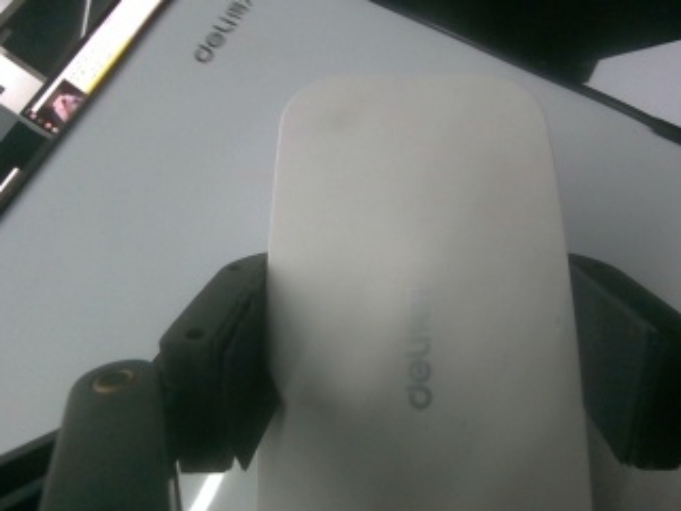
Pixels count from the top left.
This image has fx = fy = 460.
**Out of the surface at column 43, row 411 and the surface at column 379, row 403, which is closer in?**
the surface at column 379, row 403

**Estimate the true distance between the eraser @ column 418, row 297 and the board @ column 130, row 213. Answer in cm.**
9 cm

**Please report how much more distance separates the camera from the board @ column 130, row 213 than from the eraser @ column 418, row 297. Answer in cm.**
5 cm

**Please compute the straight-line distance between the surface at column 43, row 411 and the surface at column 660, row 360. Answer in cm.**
14 cm

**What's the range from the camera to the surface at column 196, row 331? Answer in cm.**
7 cm

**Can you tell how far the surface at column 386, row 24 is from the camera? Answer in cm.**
14 cm

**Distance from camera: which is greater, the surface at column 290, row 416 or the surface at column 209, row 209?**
the surface at column 209, row 209

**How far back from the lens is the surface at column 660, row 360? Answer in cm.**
6 cm

